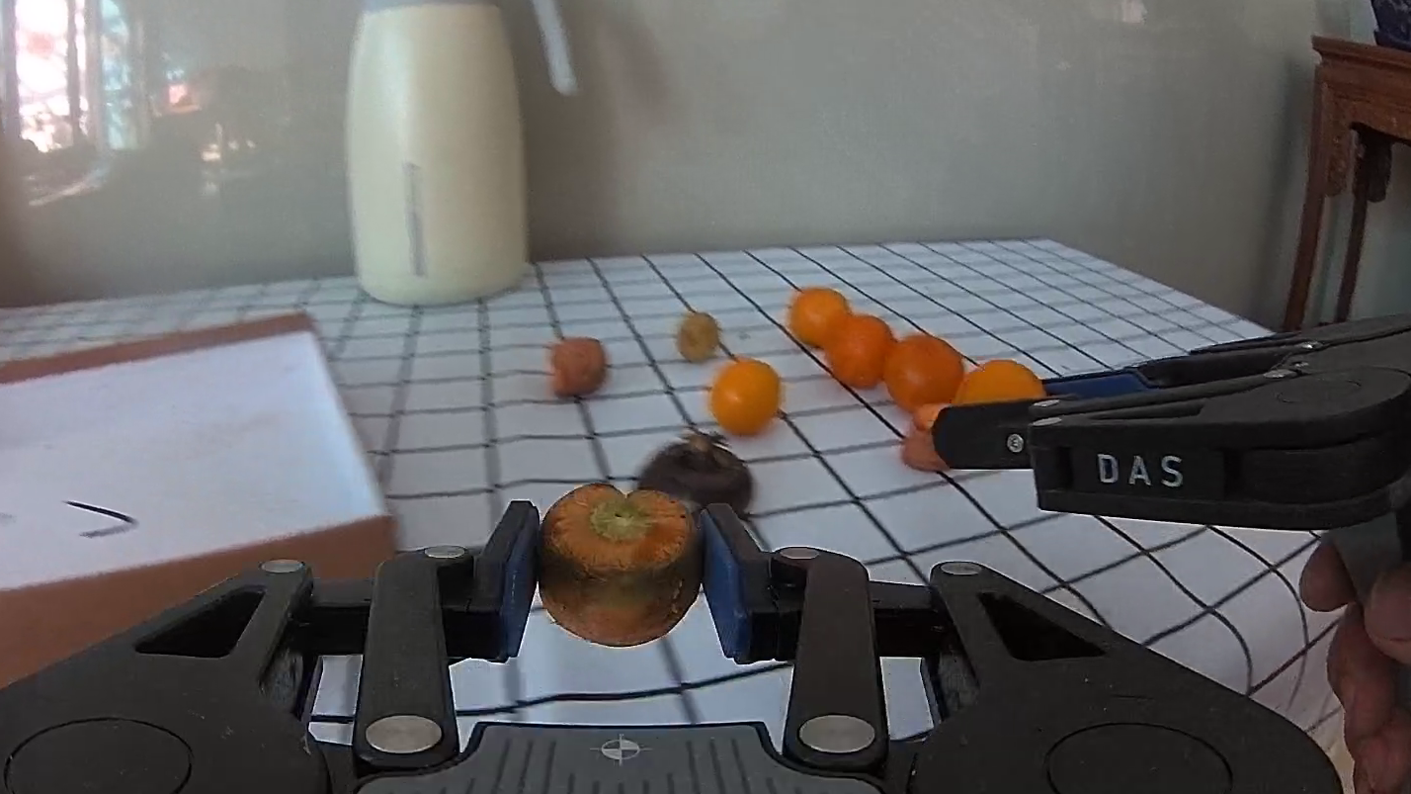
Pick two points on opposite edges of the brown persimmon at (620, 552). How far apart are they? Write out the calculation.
Real size ≈ 3.0 cm
Edges: (620, 490), (620, 647)
Apparent size = 647 − 490 = 157 px
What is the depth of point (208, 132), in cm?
57.2
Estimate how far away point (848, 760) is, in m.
0.058
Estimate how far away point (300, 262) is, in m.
0.625
